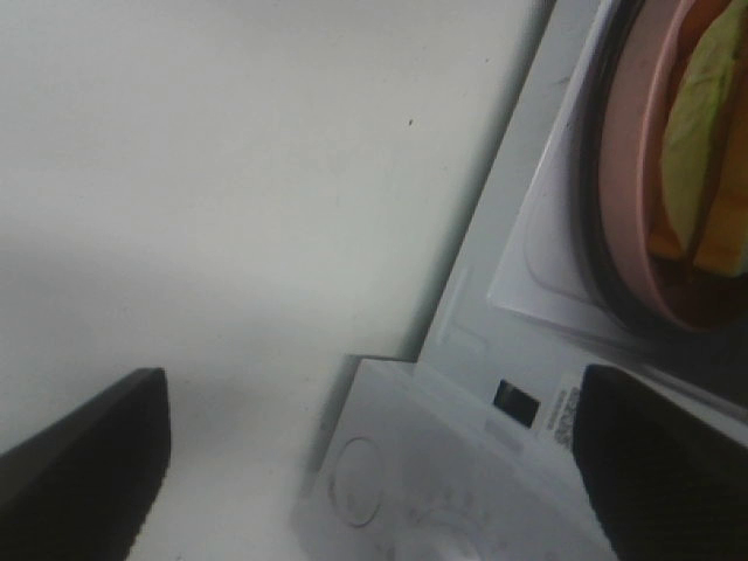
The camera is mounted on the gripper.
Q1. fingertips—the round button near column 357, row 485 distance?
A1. roughly 15.8 centimetres

